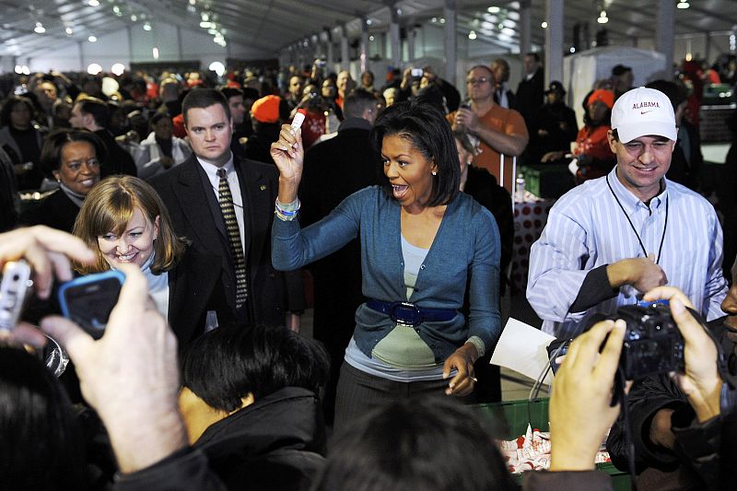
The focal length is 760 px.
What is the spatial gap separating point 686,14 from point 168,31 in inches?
1486

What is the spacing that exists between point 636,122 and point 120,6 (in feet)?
139

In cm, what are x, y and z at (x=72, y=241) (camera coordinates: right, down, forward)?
(-41, -1, 106)

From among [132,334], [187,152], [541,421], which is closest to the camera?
[132,334]

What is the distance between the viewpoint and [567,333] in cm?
226

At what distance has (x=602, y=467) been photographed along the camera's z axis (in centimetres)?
196

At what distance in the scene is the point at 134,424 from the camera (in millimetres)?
936

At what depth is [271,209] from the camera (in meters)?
3.38

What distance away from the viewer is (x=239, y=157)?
3467 mm

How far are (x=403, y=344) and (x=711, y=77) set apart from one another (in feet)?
61.4

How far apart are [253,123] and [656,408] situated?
5.31 meters

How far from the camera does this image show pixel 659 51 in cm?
1137

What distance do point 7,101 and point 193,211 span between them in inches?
168

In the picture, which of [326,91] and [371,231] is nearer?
[371,231]

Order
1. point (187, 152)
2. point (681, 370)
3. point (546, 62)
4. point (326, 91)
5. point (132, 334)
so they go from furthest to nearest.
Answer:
point (546, 62), point (326, 91), point (187, 152), point (681, 370), point (132, 334)

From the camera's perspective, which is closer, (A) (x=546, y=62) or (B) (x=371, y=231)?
(B) (x=371, y=231)

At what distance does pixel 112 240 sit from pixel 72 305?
4.96 feet

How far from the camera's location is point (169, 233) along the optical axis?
254 centimetres

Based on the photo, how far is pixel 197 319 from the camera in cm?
251

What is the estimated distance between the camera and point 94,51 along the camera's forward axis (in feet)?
172

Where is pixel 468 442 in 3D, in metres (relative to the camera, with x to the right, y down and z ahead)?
(0.12, 0.24, 0.92)

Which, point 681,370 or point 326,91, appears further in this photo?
point 326,91

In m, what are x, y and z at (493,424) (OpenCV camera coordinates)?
(0.18, 0.25, 1.07)
